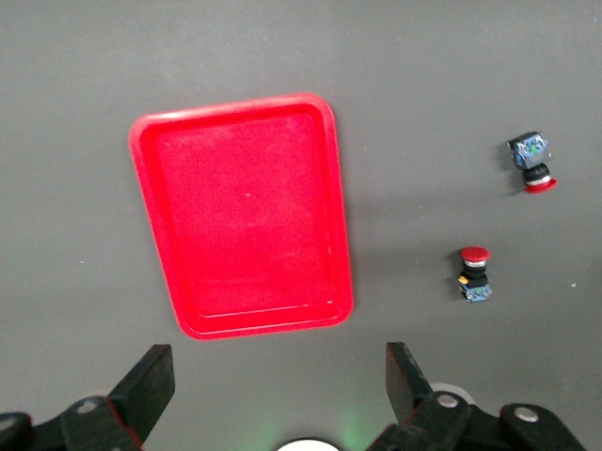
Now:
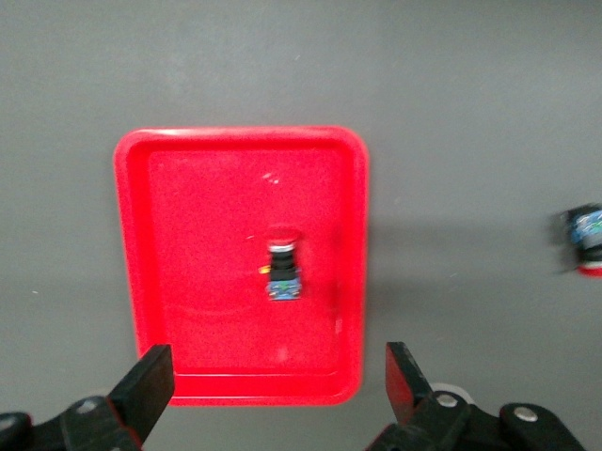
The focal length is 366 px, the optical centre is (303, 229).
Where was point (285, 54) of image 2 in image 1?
[256, 38]
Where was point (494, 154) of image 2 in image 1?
[442, 100]
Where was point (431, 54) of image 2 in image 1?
[377, 20]
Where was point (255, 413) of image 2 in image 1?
[272, 342]
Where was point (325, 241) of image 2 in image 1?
[310, 190]
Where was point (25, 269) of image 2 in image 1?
[70, 244]
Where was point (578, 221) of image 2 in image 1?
[518, 147]
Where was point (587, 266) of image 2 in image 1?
[531, 185]
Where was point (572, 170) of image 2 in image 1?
[510, 105]
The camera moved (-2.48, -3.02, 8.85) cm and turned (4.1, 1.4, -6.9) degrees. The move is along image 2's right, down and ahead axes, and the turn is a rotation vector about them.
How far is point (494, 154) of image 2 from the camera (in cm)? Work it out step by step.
In image 1: (442, 100)
Lens distortion: small
Without the rotation = (442, 100) rotated by (-4.1, -1.4, 6.9) degrees = (442, 146)
Disparity in x = 442 − 494 = -52 px
Pixels from centre = 442 − 303 = 139 px
Depth = (focal length × move right − pixels from centre × move ahead) ÷ disparity = (366 × (-2.48) − 139 × 8.85) ÷ (-52) = (-907.68 − 1230.15) ÷ (-52) = -2137.83 ÷ (-52) = 41.1 cm
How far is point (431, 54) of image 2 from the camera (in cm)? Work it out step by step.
In image 1: (377, 20)
Lens distortion: small
Without the rotation = (377, 20) rotated by (-4.1, -1.4, 6.9) degrees = (387, 64)
Disparity in x = 387 − 431 = -44 px
Pixels from centre = 387 − 303 = 84 px
Depth = (focal length × move right − pixels from centre × move ahead) ÷ disparity = (366 × (-2.48) − 84 × 8.85) ÷ (-44) = (-907.68 − 743.4) ÷ (-44) = -1651.08 ÷ (-44) = 37.5 cm
